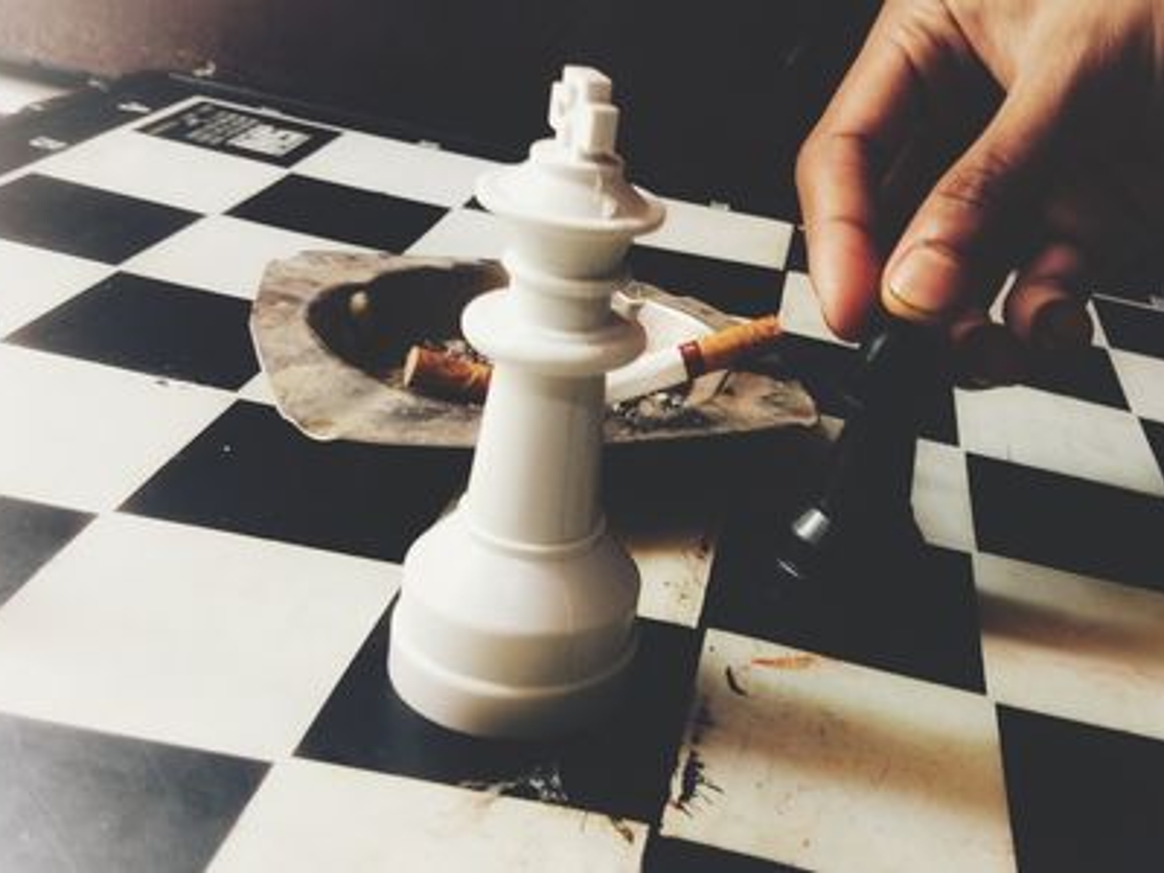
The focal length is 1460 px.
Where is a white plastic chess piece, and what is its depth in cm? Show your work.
Location: (539, 452)
Edge pixels: (499, 731), (586, 68)
Size in pixels = sqrt((586 - 499)^2 + (731 - 68)^2) = 669 px
Physical size: about 9.5 cm
Distance = focal length * physical size / size in pixels = 1460 * 9.5 / 669 = 20.7 cm
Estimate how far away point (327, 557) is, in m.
0.248
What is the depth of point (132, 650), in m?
0.218
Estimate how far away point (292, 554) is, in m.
0.247
